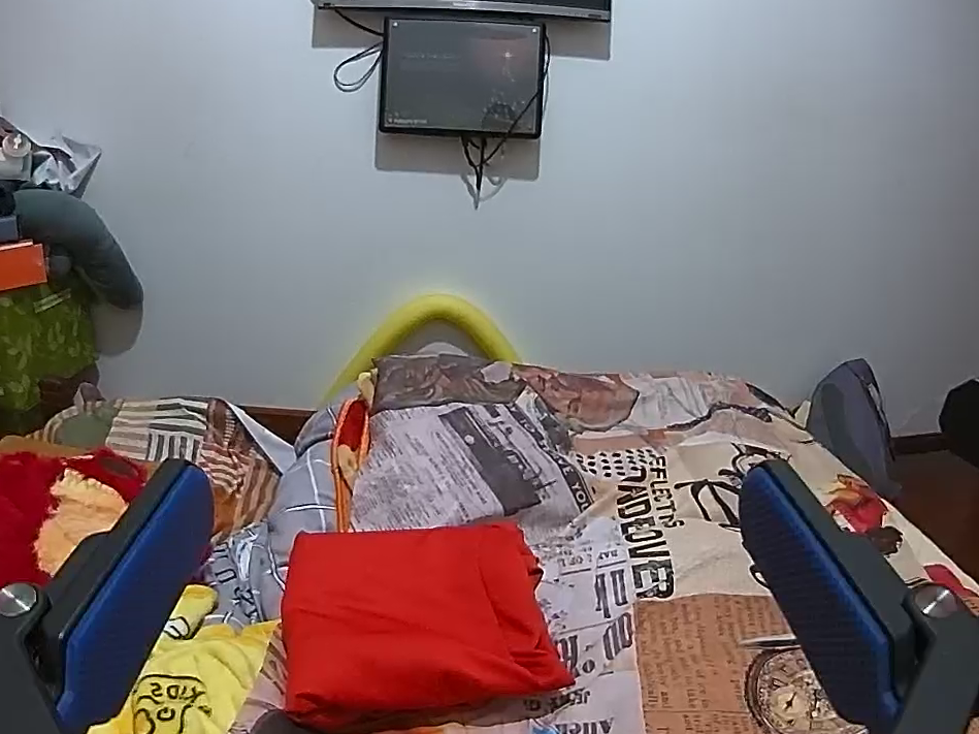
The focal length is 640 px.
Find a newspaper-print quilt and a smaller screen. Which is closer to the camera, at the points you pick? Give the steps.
Newspaper-print quilt: at (744, 664), depth ≈ 42.5 cm
Smaller screen: at (462, 77), depth ≈ 145.5 cm
Depths: 42.5 < 145.5
Closer to the camera: newspaper-print quilt
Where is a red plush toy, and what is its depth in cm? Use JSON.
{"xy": [22, 519], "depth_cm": 47.0}
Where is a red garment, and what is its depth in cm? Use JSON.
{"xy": [419, 628], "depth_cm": 47.5}
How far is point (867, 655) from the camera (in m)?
0.07
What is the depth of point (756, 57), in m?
1.54
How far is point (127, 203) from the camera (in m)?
1.55
